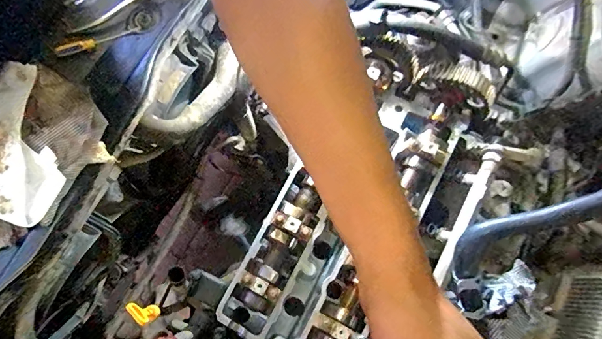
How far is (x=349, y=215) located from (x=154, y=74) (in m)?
0.419

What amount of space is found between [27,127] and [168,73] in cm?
25.5

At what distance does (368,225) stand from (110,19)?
22.00 inches

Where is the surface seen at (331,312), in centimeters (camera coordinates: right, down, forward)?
(3.7, 18.9, 52.7)

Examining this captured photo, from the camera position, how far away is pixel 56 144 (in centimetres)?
48.8

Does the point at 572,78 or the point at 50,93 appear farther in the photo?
the point at 572,78

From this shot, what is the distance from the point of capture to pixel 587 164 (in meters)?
0.772

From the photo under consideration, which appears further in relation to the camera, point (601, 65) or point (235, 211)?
point (235, 211)

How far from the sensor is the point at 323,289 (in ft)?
1.806

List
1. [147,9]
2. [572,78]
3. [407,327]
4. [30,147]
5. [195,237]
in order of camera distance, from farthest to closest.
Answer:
[195,237] > [572,78] > [147,9] > [30,147] > [407,327]

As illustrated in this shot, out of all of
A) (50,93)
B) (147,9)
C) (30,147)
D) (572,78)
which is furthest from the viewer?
(572,78)

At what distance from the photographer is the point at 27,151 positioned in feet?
1.552

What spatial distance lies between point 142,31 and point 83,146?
0.213 metres

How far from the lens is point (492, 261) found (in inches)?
25.01

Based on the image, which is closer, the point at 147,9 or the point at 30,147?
the point at 30,147

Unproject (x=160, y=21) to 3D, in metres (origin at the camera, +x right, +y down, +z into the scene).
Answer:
(-0.221, -0.229, 0.609)

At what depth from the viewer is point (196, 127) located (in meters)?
0.627

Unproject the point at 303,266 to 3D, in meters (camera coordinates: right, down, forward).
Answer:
(0.001, 0.137, 0.557)

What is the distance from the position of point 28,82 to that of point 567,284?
34.91 inches

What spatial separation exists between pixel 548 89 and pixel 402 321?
2.035 ft

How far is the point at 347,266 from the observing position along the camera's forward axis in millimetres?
555

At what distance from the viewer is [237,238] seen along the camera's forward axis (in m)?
1.052

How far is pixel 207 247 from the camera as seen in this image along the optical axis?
103.6cm
